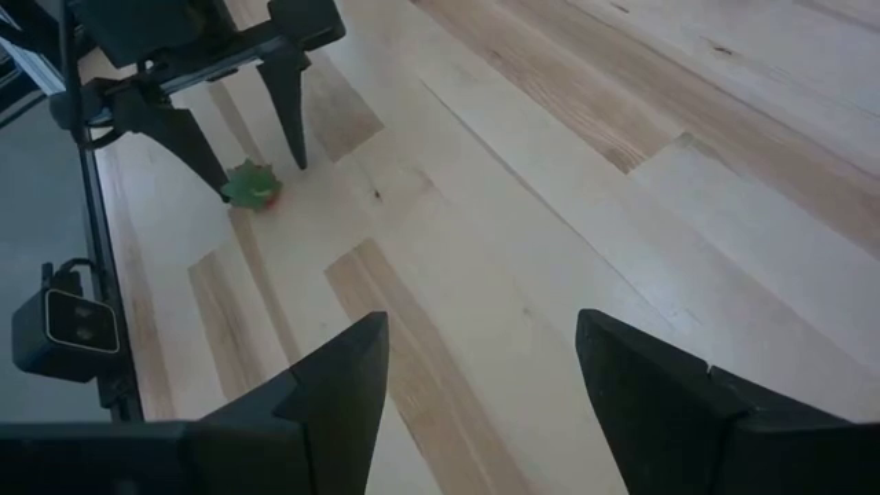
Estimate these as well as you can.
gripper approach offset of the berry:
219 millimetres.
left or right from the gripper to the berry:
Left.
